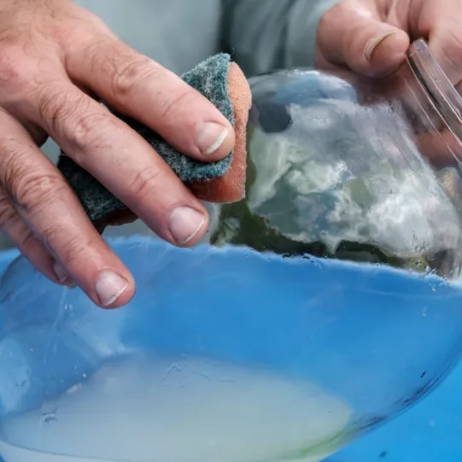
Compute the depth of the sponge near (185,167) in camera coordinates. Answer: ~46.7 centimetres
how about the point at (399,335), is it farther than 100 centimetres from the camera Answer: no
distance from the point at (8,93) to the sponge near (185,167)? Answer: ~8.9 centimetres
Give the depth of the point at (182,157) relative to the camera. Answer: ~46.7 centimetres
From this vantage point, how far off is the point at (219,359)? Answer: ~53.5 centimetres
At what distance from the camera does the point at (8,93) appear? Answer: ~49.7 centimetres
